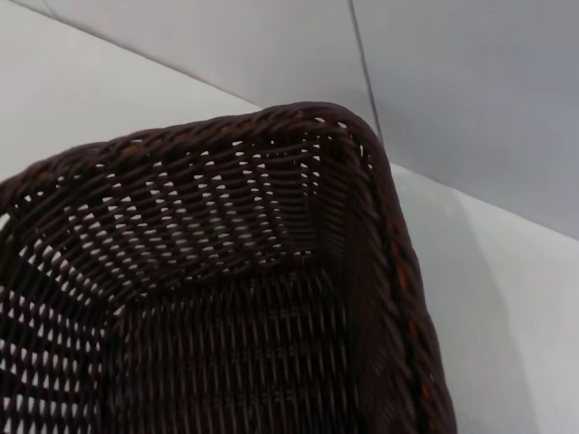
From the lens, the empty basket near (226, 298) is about 32 centimeters away.
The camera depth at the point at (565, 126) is 22 centimeters.
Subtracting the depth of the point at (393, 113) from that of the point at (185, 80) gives 15 centimeters.
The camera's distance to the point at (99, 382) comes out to 31 centimeters.
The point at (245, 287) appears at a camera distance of 32 centimeters.
